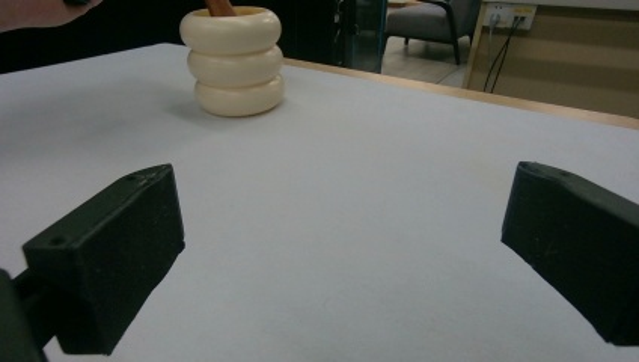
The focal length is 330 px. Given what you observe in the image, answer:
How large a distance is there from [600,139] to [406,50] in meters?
3.653

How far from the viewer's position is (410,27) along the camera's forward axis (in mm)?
2999

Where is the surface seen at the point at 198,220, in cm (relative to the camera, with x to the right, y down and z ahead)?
(-8.1, 2.7, 21.9)

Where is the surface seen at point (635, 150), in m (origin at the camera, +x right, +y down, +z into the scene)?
(0.279, -0.027, 0.287)

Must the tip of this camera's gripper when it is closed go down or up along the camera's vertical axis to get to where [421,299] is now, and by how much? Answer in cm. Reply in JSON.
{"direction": "down", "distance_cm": 5.4}

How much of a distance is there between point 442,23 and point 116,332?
3486mm

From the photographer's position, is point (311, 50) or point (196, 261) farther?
point (311, 50)

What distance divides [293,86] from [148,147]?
8.29 inches

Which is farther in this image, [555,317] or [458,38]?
[458,38]

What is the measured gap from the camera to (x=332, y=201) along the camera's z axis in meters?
0.236

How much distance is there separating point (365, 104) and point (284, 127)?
0.111 m

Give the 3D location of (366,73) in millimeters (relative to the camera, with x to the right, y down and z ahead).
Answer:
(80, -179, 544)

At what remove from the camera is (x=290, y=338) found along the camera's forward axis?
0.494 ft

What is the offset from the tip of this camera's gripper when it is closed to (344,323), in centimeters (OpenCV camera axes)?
(0.3, 6.2, 4.4)

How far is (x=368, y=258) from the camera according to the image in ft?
0.625

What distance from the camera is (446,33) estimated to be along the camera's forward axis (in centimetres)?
305.4

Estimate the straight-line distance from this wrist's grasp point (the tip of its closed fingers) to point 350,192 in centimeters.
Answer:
13.2

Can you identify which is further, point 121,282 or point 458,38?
point 458,38

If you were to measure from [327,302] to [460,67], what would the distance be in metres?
3.391

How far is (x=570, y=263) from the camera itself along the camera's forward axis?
7.2 cm

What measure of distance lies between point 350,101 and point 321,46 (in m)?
1.284

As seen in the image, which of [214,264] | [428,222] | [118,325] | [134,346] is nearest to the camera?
[118,325]

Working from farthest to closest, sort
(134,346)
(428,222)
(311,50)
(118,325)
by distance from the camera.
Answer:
(311,50)
(428,222)
(134,346)
(118,325)

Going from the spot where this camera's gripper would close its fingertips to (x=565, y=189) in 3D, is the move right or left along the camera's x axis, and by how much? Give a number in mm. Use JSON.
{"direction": "right", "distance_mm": 46}

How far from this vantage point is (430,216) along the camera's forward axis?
220mm

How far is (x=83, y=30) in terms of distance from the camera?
797 millimetres

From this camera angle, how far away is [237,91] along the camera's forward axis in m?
0.341
